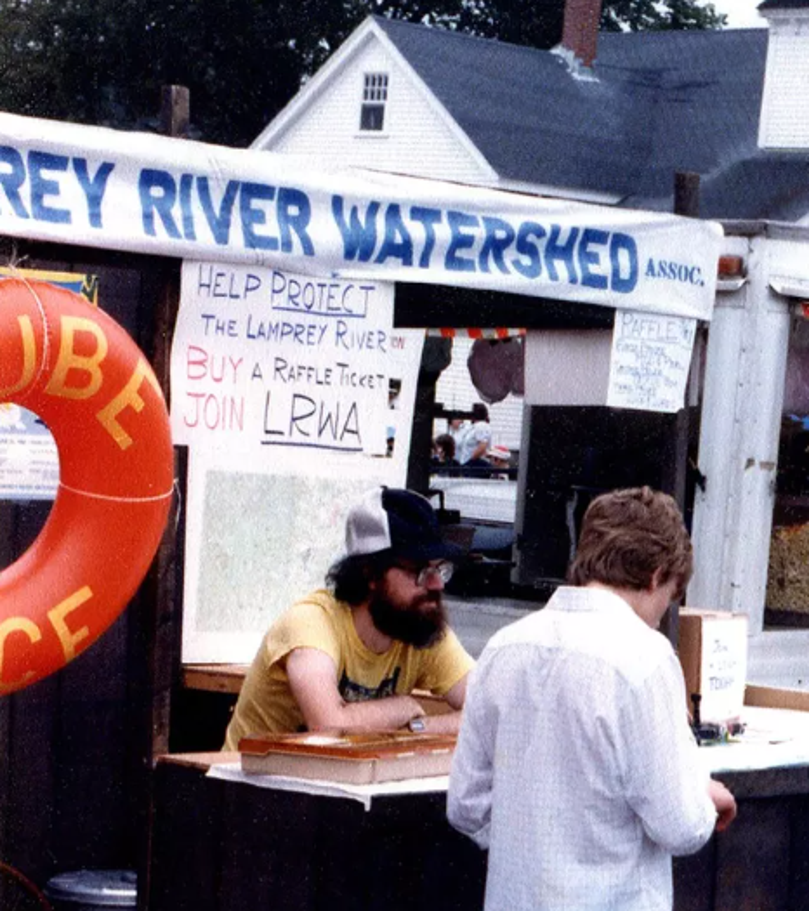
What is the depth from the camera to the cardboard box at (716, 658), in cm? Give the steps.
Edge pixels: (713, 610), (713, 723)
True size across the line of sight ≈ 32.0 cm
Size in pixels = 723 - 610 = 113 px
Focal length ≈ 2020 px
Distance from the camera = focal length · true size / size in pixels = 2020 · 32.0 / 113 = 572.0 cm
